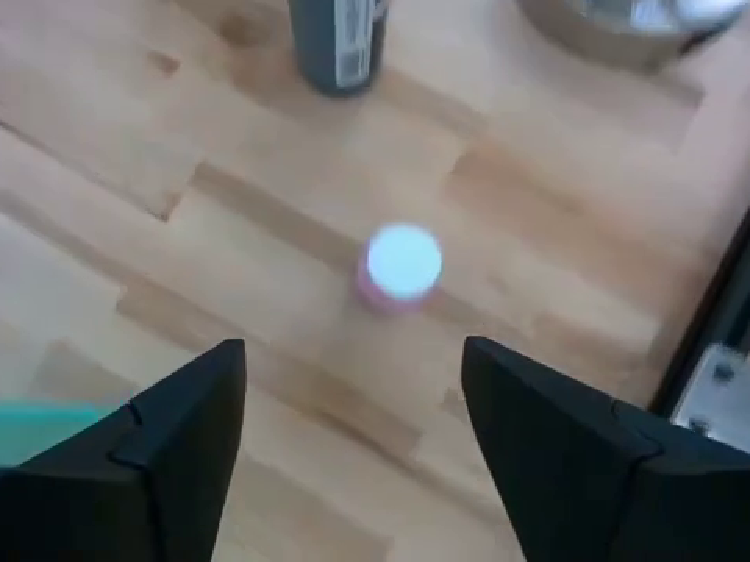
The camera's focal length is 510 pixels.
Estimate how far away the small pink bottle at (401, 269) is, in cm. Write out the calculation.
Actual size ~ 2.7 cm
Edge pixels: (365, 251), (433, 285)
Size in the image = sqrt((433 - 365)**2 + (285 - 251)**2) = 76 px
Depth = focal length * actual size / size in the image = 510 * 2.7 / 76 = 18.1 cm
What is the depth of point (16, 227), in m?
0.299
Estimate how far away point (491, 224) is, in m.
0.282
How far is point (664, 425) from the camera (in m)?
0.067
